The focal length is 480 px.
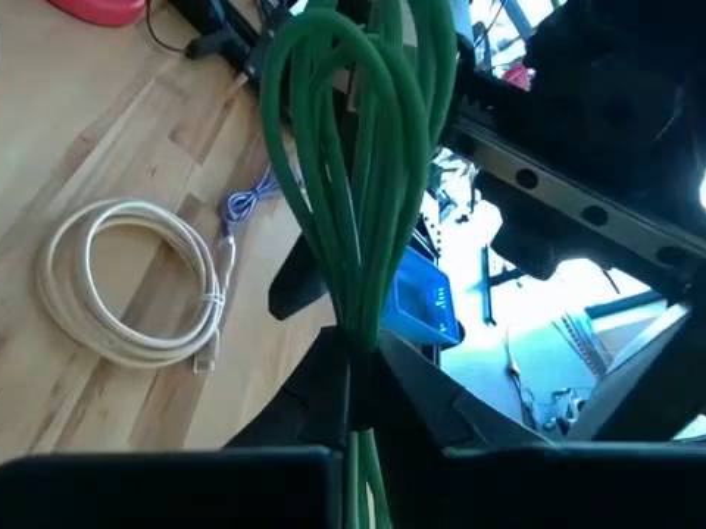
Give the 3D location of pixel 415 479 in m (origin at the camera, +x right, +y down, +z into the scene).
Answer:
(0.009, 0.030, 0.067)

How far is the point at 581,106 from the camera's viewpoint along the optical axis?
0.139 m

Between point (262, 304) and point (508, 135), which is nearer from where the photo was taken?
point (508, 135)

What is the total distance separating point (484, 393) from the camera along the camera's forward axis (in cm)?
280.0

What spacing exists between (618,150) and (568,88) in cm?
2.2

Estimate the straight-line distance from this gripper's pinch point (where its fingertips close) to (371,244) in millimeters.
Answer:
26

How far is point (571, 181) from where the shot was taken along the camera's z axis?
14.2 centimetres

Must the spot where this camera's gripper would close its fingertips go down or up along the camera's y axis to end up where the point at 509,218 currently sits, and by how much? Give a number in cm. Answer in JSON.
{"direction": "up", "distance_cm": 3.4}

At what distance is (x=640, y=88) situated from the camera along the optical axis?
131mm

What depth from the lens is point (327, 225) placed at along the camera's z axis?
0.099 meters

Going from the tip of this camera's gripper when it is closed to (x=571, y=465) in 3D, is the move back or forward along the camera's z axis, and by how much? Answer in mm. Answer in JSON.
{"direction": "back", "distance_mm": 74}

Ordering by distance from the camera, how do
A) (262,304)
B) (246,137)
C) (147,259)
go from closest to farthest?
1. (147,259)
2. (262,304)
3. (246,137)

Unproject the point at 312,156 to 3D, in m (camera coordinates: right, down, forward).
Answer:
(-0.009, -0.022, 0.098)

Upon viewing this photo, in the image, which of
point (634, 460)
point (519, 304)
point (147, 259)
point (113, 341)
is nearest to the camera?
point (634, 460)

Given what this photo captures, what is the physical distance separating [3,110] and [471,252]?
3.330 m

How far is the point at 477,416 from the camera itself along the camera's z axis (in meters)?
0.067

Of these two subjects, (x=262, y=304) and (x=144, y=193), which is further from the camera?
(x=262, y=304)

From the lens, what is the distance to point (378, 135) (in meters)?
0.092

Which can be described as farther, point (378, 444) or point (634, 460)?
point (378, 444)

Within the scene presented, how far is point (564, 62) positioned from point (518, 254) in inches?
2.37

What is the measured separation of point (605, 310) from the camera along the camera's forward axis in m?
4.825

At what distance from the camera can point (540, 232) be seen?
0.514 feet

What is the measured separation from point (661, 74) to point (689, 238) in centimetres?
4.4

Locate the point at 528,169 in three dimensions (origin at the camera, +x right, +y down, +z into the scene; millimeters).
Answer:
(52, -28, 145)

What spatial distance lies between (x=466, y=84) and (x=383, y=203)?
0.080 meters

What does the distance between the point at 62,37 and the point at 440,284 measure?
0.563 metres

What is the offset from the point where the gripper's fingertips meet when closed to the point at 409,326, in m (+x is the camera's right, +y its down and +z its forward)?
(0.071, 0.063, 0.525)
